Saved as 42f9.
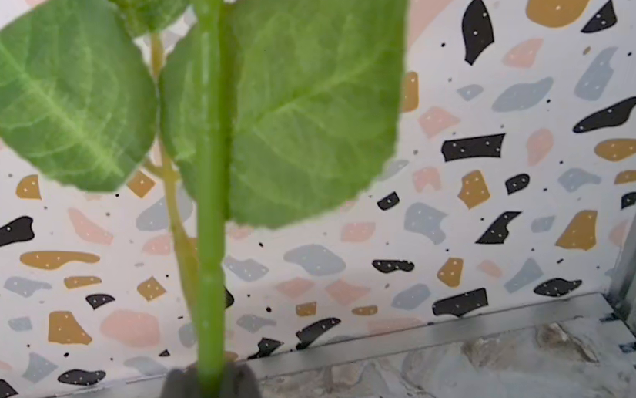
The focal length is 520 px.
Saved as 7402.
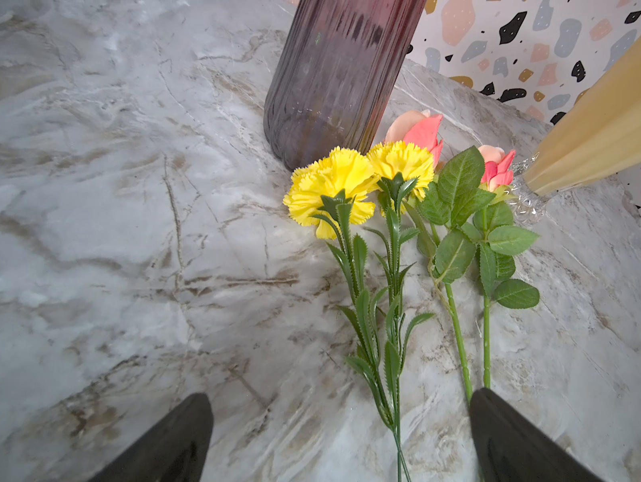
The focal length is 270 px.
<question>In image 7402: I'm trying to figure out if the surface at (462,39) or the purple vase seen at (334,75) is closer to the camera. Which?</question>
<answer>purple vase seen at (334,75)</answer>
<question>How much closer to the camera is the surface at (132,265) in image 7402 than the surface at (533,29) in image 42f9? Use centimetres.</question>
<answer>21.8</answer>
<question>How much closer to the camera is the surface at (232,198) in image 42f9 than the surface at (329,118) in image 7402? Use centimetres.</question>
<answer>12.5</answer>
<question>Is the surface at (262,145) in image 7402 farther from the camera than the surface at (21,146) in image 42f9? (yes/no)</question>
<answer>Yes.</answer>
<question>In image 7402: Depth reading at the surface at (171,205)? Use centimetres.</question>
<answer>20.7</answer>
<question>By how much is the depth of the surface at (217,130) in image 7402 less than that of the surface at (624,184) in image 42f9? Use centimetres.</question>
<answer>28.5</answer>
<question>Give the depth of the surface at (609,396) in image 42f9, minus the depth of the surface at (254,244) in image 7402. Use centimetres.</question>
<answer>32.9</answer>
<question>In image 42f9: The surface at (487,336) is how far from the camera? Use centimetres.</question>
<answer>58.1</answer>
